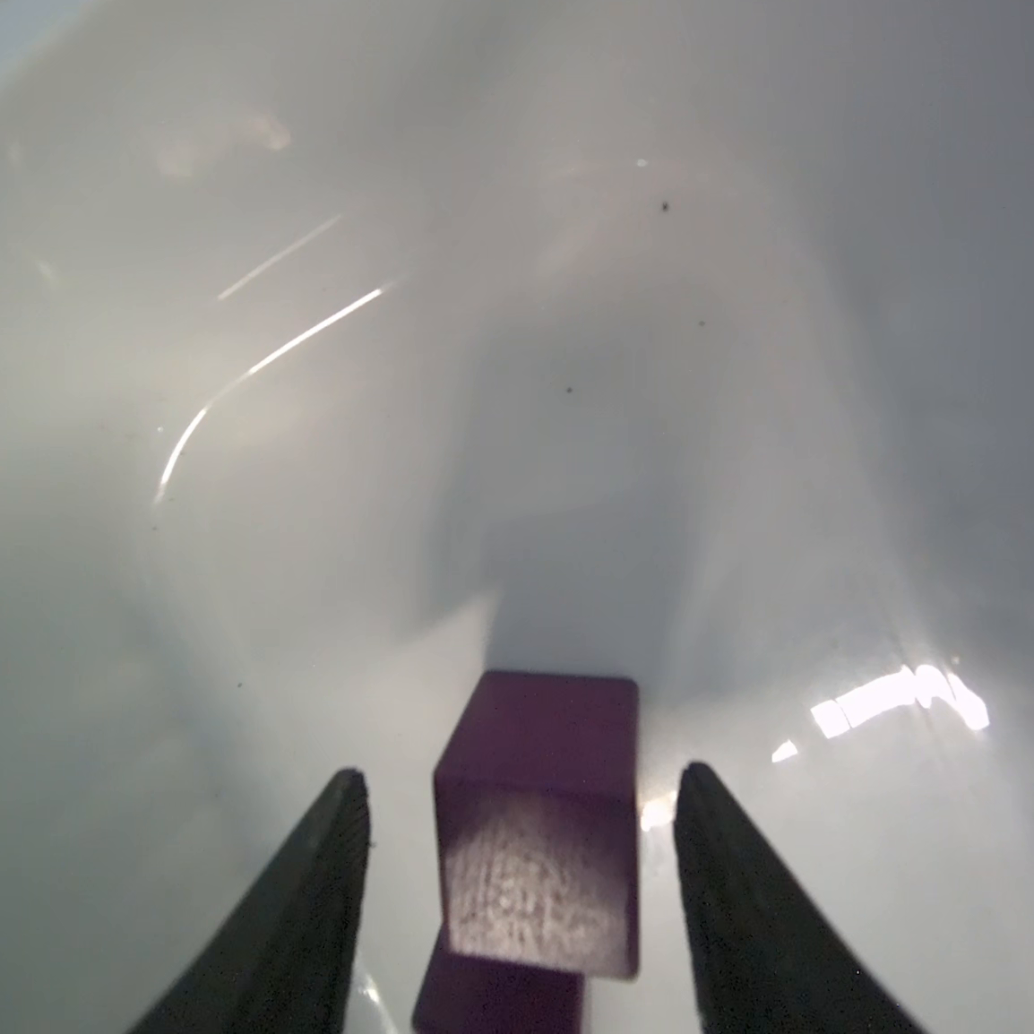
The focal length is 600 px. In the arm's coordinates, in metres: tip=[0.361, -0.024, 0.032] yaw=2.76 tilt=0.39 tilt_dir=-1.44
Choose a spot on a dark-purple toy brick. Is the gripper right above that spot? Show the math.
Dark-purple toy brick: at (532, 797)
Spot straight below the gripper: (512, 809)
Offset right in the picture ≈ 0.006 m
Offset up in the picture ≈ 0.012 m
Picture right, in the arm's axes = (cos(yaw), sin(yaw)) = (cos(2.76), sin(2.76)) = (-0.928, 0.372)
Picture up, in the arm's axes = (-sin(yaw), cos(yaw)) = (-0.372, -0.928)
Move = offset right × picture right + offset up × picture up = 0.006 × (-0.928, 0.372) + 0.012 × (-0.372, -0.928) = (-0.010, -0.009) m
Goal = tip + move = (0.361, -0.024) + (-0.010, -0.009) = (0.351, -0.033) m
Length of the move = √((-0.010)² + (-0.009)²) = 0.013 m
Lined up (within 0.02 m)? 0.013 < 0.02, so yes
